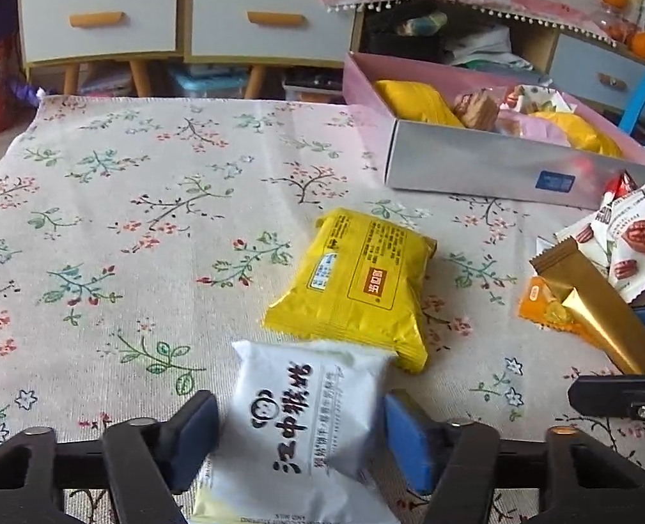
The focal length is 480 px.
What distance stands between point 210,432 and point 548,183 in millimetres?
283

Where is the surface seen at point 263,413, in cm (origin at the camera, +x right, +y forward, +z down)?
(-1.7, 13.5, 4.5)

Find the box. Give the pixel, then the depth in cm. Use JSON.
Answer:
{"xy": [489, 161], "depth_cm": 29.3}

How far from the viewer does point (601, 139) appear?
13.02 inches

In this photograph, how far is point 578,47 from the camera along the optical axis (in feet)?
3.514

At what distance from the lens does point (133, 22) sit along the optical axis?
2.899 ft

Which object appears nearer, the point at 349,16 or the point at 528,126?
the point at 528,126

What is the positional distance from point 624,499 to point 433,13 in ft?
3.698

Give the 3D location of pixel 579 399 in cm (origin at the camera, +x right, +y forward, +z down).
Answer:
(10.8, 17.3, 5.6)

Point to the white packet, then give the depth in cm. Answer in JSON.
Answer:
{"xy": [304, 423], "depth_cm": 13.4}

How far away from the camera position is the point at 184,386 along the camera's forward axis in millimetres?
167

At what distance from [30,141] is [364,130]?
26.1cm

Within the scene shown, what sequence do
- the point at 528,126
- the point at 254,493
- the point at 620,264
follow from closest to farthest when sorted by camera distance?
the point at 254,493 → the point at 620,264 → the point at 528,126

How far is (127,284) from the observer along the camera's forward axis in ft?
0.676

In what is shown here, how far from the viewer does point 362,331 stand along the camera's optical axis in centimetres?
18.6

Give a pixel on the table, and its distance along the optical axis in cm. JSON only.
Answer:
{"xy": [100, 254], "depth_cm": 21.9}

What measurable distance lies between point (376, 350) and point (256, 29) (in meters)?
0.979

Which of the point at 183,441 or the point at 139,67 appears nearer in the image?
the point at 183,441

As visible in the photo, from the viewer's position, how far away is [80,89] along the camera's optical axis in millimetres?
1002

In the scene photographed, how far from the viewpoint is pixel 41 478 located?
0.067 m
